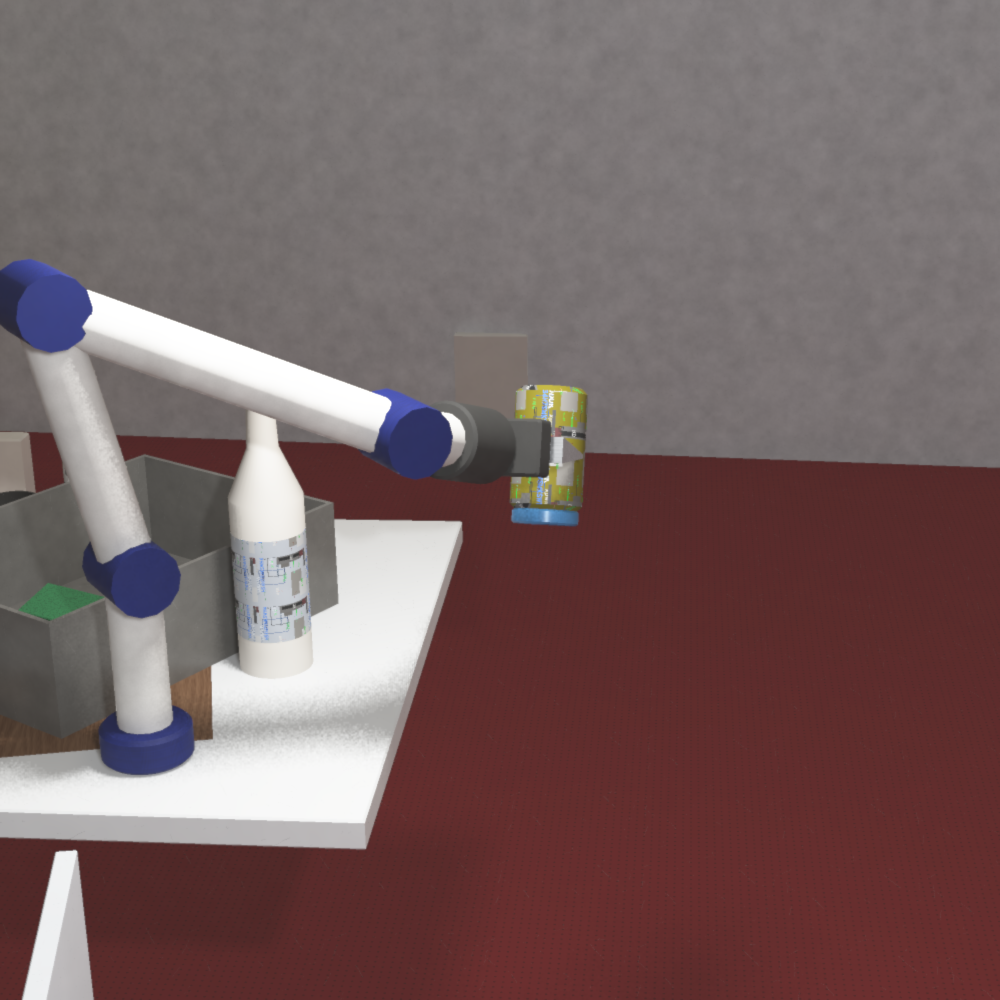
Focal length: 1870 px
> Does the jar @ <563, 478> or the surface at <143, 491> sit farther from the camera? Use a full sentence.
Ranking the jar @ <563, 478> and the surface at <143, 491> by depth, the farther comes out as the surface at <143, 491>.
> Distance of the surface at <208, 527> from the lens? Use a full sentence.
The camera sees the surface at <208, 527> at a depth of 7.2 ft.
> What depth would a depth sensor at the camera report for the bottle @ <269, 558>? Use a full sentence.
The bottle @ <269, 558> has a depth from the camera of 6.1 ft.
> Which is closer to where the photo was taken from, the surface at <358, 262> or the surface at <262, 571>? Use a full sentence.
In the depth comparison of the surface at <358, 262> and the surface at <262, 571>, the closer one is the surface at <262, 571>.
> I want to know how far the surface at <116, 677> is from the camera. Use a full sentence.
The z-distance from the camera to the surface at <116, 677> is 5.6 ft.
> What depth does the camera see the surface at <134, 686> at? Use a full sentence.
From the lens, the surface at <134, 686> is about 5.6 ft away.
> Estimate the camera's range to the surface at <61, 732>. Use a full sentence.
The distance between the lens and the surface at <61, 732> is 5.9 ft.
